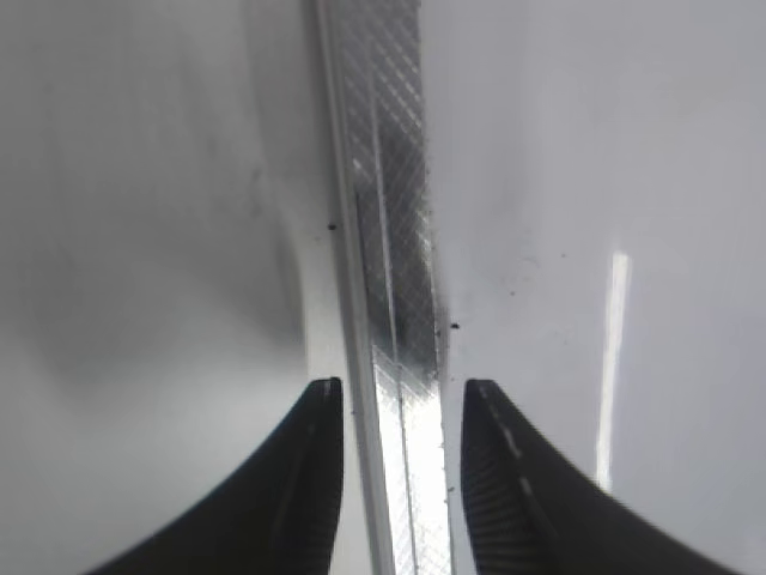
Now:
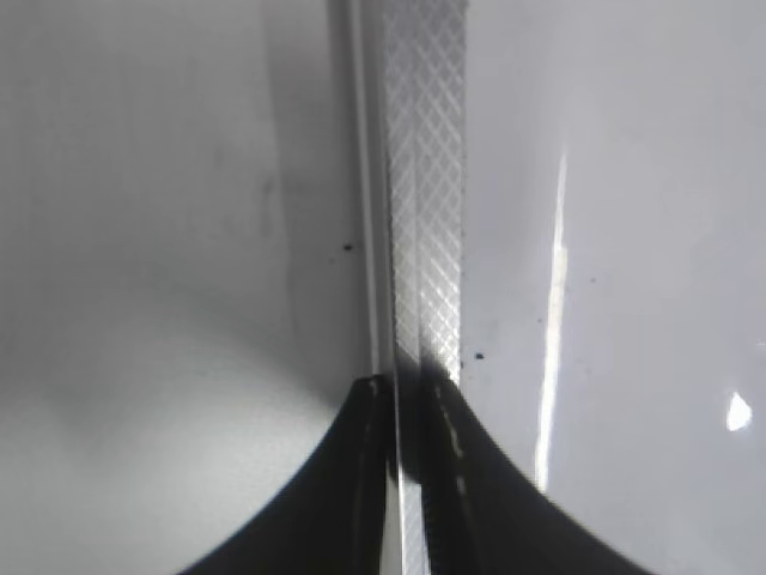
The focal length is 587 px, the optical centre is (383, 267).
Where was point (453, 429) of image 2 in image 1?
on the gripper
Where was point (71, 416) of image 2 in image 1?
[89, 371]
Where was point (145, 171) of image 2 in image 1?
[147, 157]
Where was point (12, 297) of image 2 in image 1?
[39, 266]
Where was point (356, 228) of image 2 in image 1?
[332, 205]
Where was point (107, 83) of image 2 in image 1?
[114, 82]
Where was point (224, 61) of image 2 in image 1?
[211, 61]
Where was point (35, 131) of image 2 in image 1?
[56, 124]
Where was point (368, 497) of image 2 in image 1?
on the gripper
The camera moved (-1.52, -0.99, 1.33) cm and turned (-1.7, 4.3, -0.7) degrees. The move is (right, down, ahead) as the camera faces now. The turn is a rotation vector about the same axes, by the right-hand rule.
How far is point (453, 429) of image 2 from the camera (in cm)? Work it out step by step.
In image 1: it moves with the camera, so can't triangulate
Depth by eye ≈ 9.6 cm
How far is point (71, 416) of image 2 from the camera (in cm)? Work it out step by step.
In image 1: (89, 371)
Lens distortion: small
With the camera's turn undone = (89, 371) rotated by (1.7, -4.3, 0.7) degrees = (32, 353)
Disparity in y = 353 − 416 = -63 px
Pixels from centre = 353 − 267 = 86 px
Depth = (focal length × move down − pixels from centre × move ahead) / disparity = (587 × (-0.99) − 86 × 1.33) / (-63) = (-581.13 − 114.38) / (-63) = -695.51 / (-63) = 11.0 cm
